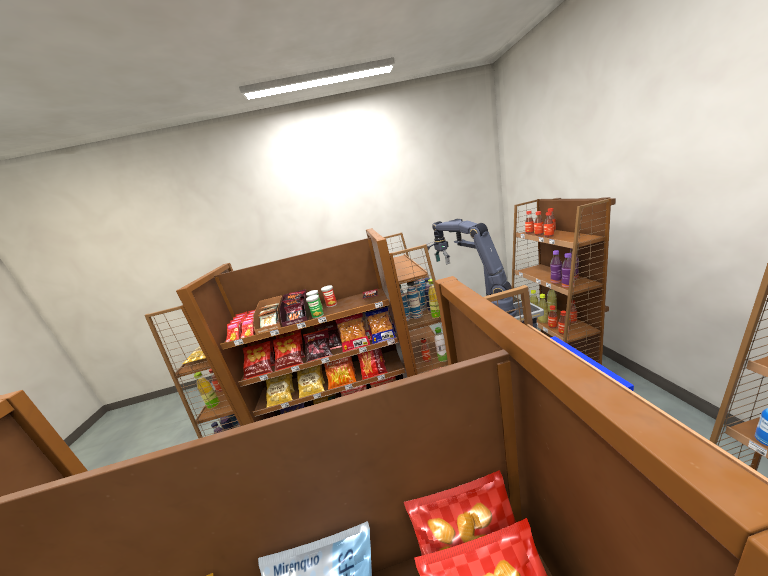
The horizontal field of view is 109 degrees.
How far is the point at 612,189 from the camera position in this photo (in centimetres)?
196.7

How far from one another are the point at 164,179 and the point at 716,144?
13.291 feet

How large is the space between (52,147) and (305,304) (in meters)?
2.925

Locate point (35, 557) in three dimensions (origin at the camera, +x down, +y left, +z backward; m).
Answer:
(0.364, 0.471, -0.372)

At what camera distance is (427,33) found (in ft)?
6.487

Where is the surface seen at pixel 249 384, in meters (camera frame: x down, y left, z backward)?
(0.615, 0.857, -1.757)

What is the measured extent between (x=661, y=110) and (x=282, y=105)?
2890mm

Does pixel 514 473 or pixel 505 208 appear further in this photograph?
pixel 505 208

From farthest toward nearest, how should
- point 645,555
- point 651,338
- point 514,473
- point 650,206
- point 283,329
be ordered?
1. point 651,338
2. point 650,206
3. point 283,329
4. point 514,473
5. point 645,555

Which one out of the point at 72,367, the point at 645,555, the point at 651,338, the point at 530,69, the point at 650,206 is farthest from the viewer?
the point at 72,367

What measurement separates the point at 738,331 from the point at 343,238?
3.002 m

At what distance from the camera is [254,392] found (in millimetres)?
1796

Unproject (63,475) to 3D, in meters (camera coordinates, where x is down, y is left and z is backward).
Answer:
(0.446, 0.762, -0.656)

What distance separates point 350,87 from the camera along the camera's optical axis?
2629mm

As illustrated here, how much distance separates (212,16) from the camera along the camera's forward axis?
1358 millimetres

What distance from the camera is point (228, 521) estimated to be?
0.408 m

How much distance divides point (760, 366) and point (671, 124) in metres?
1.367

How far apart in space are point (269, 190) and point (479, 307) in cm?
292.8

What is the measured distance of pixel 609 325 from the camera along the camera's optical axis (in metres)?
2.284

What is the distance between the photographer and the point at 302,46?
70.21 inches

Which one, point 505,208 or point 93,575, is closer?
point 93,575

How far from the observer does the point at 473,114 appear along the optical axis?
296.9 cm

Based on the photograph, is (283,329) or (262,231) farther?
(262,231)
